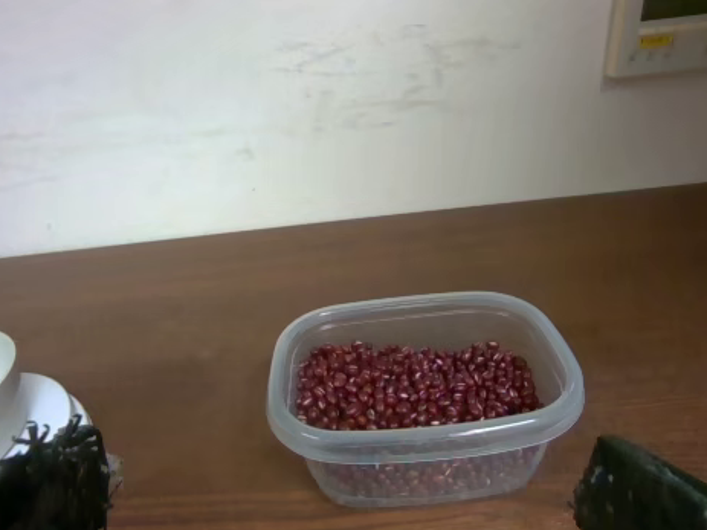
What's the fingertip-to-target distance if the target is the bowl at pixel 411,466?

I'd put it at 160 mm.

